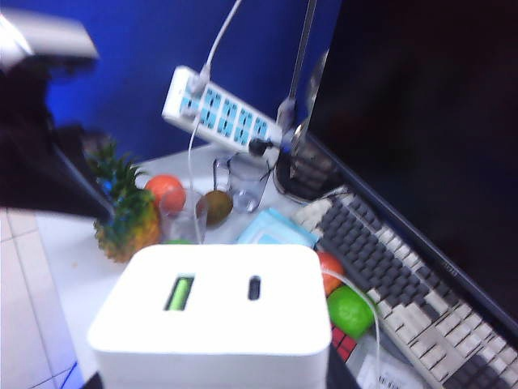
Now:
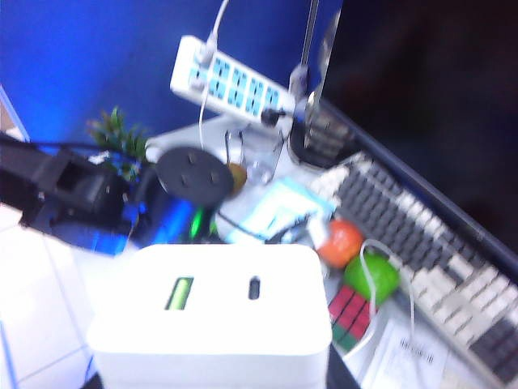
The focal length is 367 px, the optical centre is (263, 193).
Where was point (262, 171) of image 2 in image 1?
[248, 200]
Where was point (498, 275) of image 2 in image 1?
[472, 311]
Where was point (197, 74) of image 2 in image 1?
[189, 103]
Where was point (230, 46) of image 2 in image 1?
[222, 79]
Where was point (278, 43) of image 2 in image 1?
[268, 77]
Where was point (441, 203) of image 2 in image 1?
[419, 238]
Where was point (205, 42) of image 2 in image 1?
[198, 73]
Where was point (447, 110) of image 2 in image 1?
[424, 153]
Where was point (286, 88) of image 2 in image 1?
[274, 120]
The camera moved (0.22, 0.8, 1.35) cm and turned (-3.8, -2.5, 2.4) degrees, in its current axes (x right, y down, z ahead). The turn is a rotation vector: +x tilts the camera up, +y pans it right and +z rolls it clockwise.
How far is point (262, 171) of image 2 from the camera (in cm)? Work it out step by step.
In image 1: (248, 200)
Lens distortion: small
Without the rotation = (248, 200) rotated by (3.8, 2.5, -2.4) degrees = (264, 176)
Parallax in y = 176 − 171 = 5 px, too small to triangulate
Depth ≈ 68.4 cm
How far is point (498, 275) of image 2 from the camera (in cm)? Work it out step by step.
In image 1: (472, 311)
Lens distortion: small
Without the rotation = (472, 311) rotated by (3.8, 2.5, -2.4) degrees = (494, 278)
Parallax in x = 494 − 498 = -4 px, too small to triangulate
Depth ≈ 57.5 cm
